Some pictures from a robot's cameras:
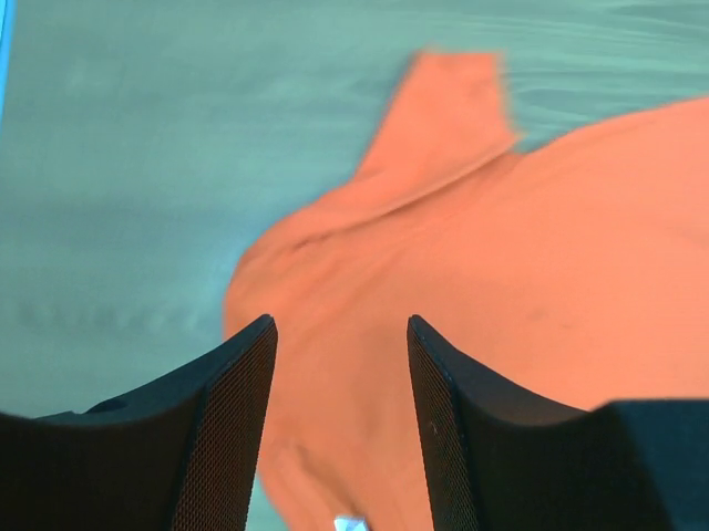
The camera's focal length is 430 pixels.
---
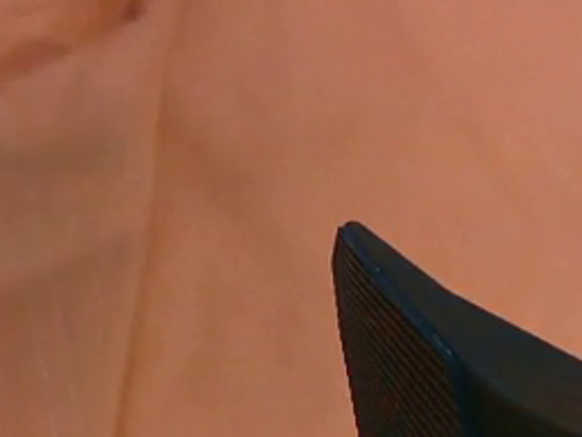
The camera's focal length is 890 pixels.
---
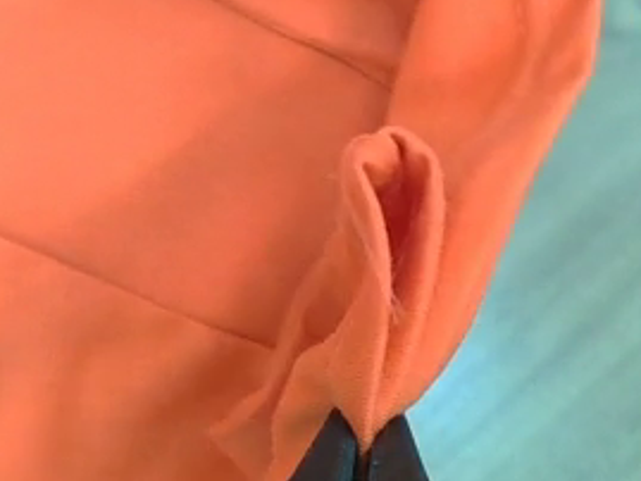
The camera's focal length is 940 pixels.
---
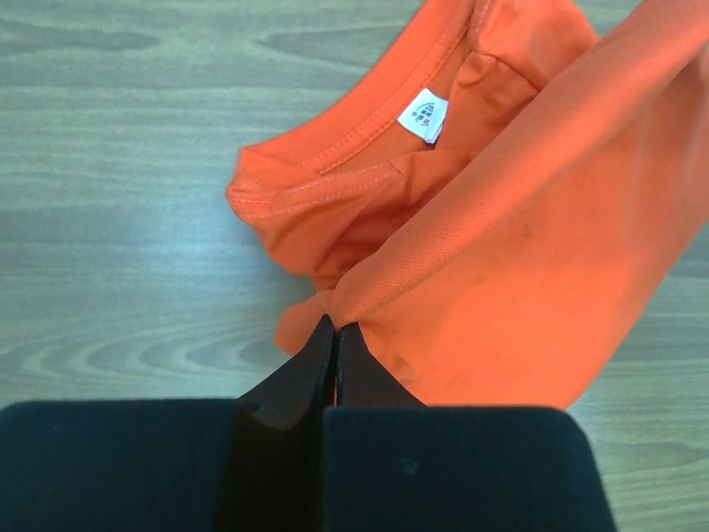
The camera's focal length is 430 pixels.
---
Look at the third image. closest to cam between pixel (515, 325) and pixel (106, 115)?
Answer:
pixel (106, 115)
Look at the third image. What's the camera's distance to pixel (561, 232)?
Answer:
about 288 millimeters
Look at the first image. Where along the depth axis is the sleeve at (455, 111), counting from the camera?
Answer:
about 285 millimeters
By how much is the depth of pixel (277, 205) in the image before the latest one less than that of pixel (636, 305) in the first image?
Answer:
38 millimeters
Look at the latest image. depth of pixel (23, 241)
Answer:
about 215 millimeters
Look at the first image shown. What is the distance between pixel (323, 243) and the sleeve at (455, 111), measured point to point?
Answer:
about 123 millimeters
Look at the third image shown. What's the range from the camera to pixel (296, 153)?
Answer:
about 258 millimeters
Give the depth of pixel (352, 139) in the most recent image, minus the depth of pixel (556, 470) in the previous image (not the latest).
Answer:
-44 millimeters
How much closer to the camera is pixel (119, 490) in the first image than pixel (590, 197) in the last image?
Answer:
187 millimeters
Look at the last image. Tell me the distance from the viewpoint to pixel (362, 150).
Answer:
about 237 millimeters
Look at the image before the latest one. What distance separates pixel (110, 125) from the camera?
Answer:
about 242 millimeters
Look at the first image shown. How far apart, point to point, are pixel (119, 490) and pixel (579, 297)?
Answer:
about 297 millimeters
